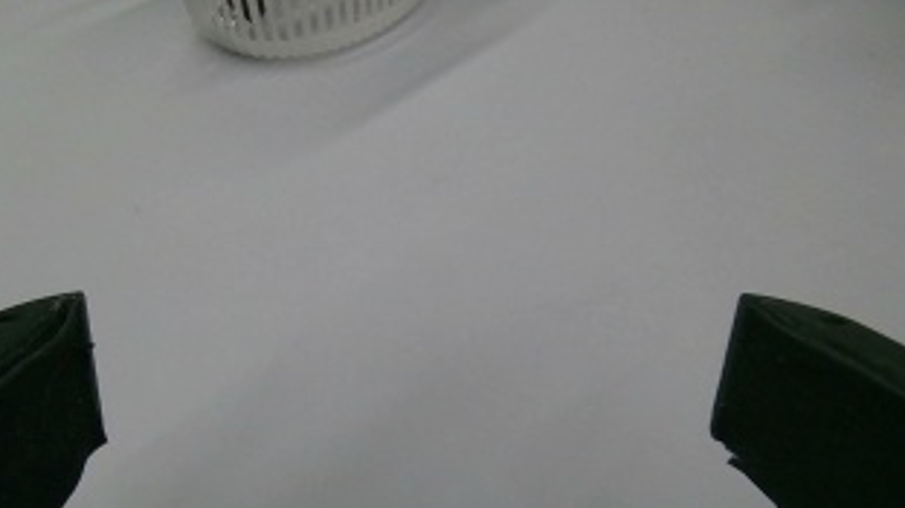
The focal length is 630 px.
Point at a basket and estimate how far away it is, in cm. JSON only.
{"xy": [308, 7], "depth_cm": 27.0}
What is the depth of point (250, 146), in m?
0.254
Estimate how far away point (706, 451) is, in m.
0.161
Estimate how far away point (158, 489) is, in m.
0.163
